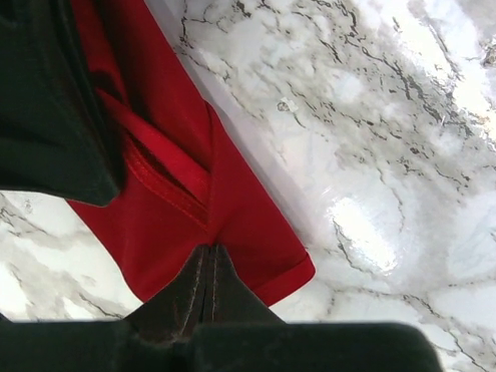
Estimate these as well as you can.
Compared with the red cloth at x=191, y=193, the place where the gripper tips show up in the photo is lower.
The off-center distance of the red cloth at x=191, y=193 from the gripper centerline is 0.008 m left.
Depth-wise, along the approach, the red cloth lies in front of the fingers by 0.022 m.
